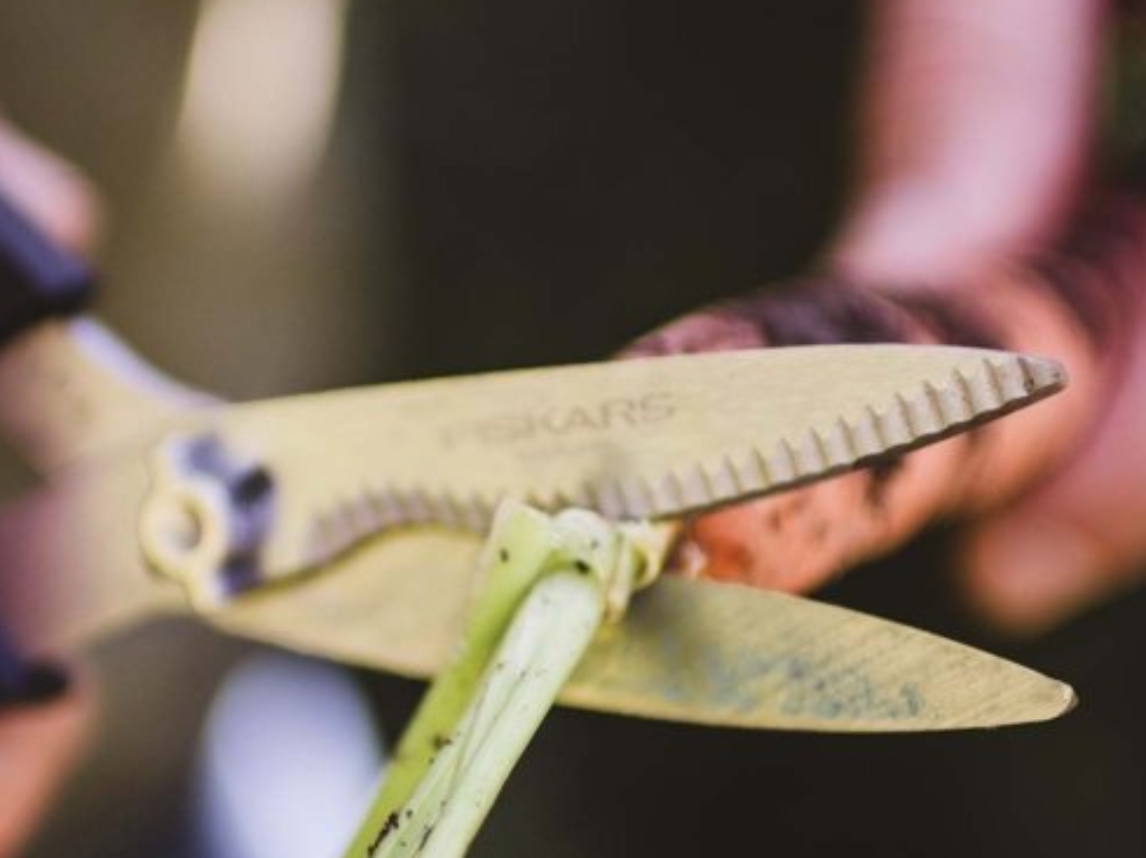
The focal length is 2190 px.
How wide does the hand have to open to take the metal blade at x=591, y=437? Report lengths in millimeters. No need to be exact. Spell it out. -> fourteen millimetres
Distance of the lower scissor blade at x=664, y=645 from the lens? Report lengths in millimeters. No need to be exact. Spell it out. -> two hundred thirteen millimetres
Actual length of the lower scissor blade at x=664, y=645, please. Report lengths in millimeters. No need to be exact. Spell it out. -> eighty-three millimetres
